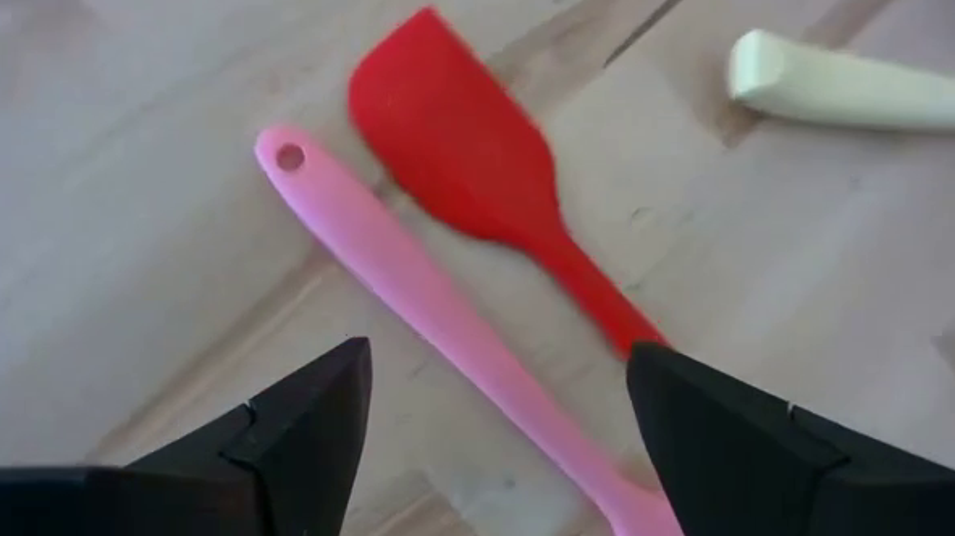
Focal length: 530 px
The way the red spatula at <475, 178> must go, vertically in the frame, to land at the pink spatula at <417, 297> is down.
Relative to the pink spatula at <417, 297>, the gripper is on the right.
